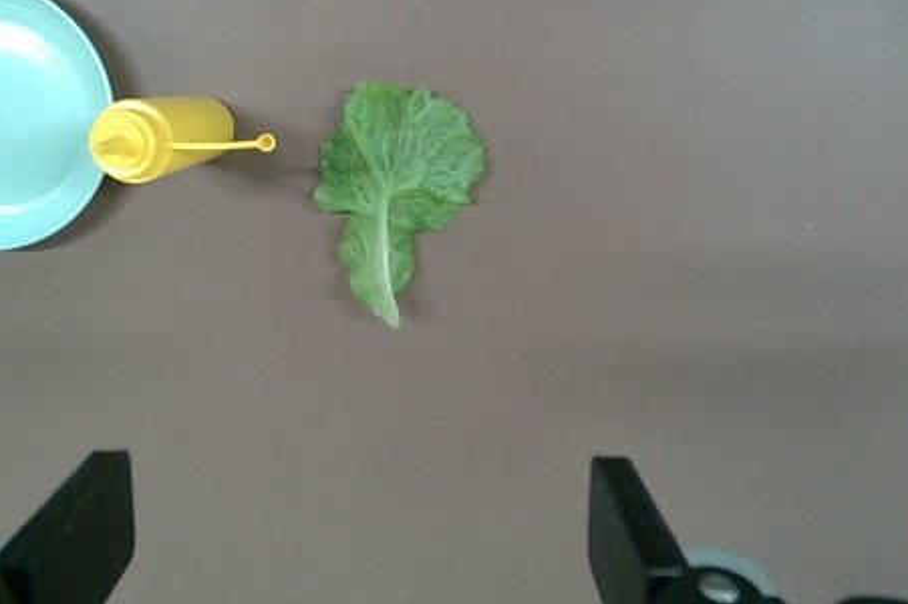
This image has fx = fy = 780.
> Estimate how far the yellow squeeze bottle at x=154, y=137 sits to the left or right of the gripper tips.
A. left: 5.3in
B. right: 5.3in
A. left: 5.3in
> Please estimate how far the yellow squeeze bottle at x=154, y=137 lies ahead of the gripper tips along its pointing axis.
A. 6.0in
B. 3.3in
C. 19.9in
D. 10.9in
D. 10.9in
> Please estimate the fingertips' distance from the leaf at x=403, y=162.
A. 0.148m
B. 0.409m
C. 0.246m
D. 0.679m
B. 0.409m
